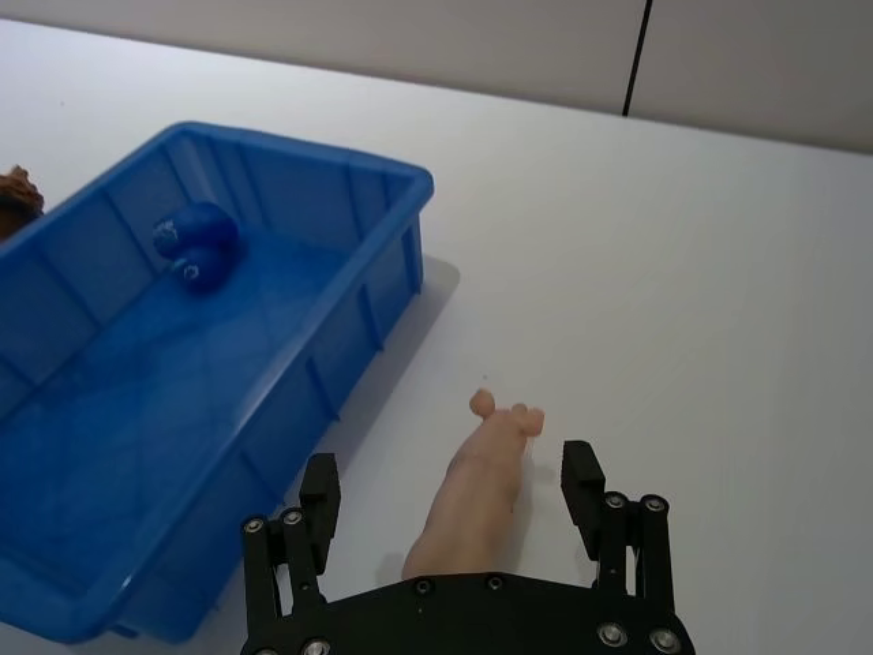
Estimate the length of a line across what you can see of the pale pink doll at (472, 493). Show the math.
True span ~ 2.8 cm
Edges: (442, 483), (515, 509)
Apparent span = sqrt((515 - 442)**2 + (509 - 483)**2) = 77 px
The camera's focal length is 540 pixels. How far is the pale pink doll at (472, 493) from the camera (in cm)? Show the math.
Distance = focal length * true span / apparent span = 540 * 2.8 / 77 = 19.6 cm
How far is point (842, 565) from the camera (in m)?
0.210
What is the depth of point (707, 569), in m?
0.212
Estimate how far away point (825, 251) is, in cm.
32.5
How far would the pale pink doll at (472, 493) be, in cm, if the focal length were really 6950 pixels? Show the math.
Distance = focal length * true span / apparent span = 6950 * 2.8 / 77 = 252.7 cm
